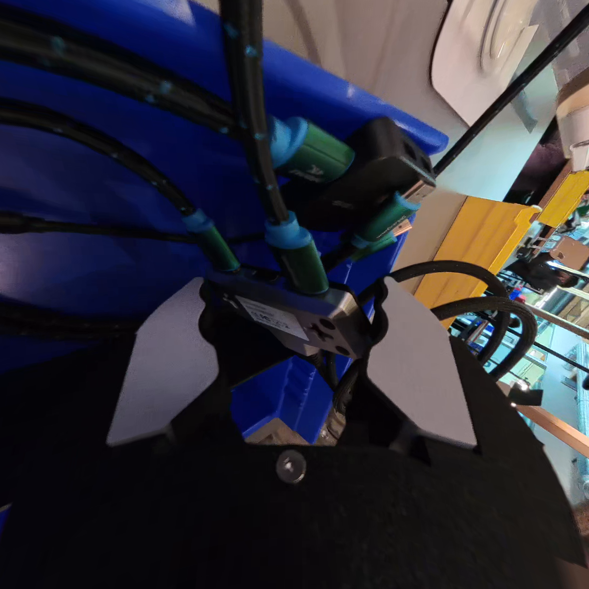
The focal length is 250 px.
| farther of the spot at pixel [192, 350] and the spot at pixel [487, 330] | the spot at pixel [487, 330] |
| farthest of the spot at pixel [107, 306] and the spot at pixel [169, 414] | the spot at pixel [107, 306] |
| depth at the spot at pixel [248, 330] | 7.4 inches |
| the spot at pixel [398, 303] compared to the spot at pixel [519, 105], nearer | the spot at pixel [398, 303] |
| the spot at pixel [519, 105]–the spot at pixel [192, 350] distance | 24.9 inches |
| 3D distance between the spot at pixel [169, 414] and the spot at pixel [398, 303] | 3.5 inches |
